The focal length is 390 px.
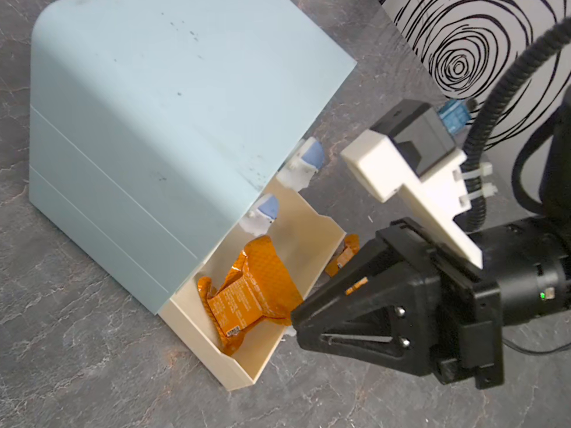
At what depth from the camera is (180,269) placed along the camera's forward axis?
0.758ft

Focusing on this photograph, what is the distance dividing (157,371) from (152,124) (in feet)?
0.60

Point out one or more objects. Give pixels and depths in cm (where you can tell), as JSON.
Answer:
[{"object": "drawer", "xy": [210, 340]}, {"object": "orange cookie", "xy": [253, 287], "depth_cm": 29.8}]

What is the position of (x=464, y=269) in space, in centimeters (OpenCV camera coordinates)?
(9.3, 2.9, 23.7)

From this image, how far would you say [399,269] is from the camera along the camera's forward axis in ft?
0.82

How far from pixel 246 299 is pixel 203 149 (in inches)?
5.84

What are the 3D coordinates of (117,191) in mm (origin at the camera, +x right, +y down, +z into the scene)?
(-98, -12, 212)

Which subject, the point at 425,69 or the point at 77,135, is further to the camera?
the point at 425,69

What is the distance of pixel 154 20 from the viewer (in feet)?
0.66

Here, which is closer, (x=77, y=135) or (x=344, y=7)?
(x=77, y=135)

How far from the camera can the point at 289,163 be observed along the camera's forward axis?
0.814ft

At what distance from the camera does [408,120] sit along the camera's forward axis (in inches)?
8.61

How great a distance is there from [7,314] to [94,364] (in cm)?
6.9

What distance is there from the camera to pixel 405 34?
33.82 inches

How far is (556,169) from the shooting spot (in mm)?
247

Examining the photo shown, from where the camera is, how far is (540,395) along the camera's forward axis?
511 mm

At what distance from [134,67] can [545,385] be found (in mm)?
564
